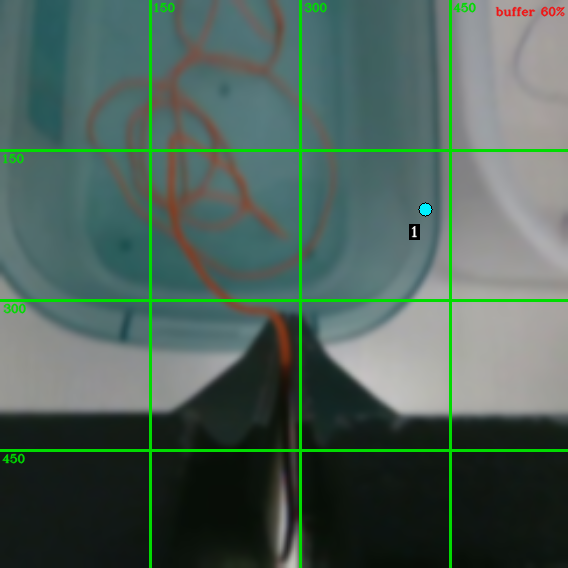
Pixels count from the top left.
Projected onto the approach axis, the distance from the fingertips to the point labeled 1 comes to 0.134 m.
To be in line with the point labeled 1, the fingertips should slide 0.080 m to the right.
